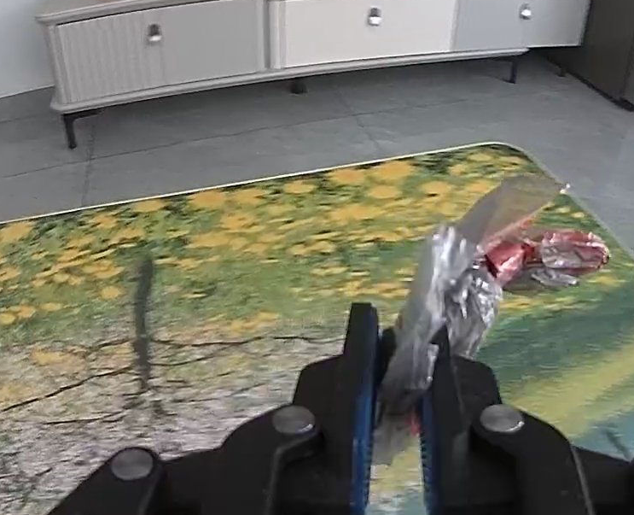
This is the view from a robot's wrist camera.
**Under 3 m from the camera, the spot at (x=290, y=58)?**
Yes

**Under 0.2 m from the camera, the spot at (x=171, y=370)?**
No

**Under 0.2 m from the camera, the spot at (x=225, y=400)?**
No

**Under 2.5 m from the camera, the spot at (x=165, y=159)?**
Yes

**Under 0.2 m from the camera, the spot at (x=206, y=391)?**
No

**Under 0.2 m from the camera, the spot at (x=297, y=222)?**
No

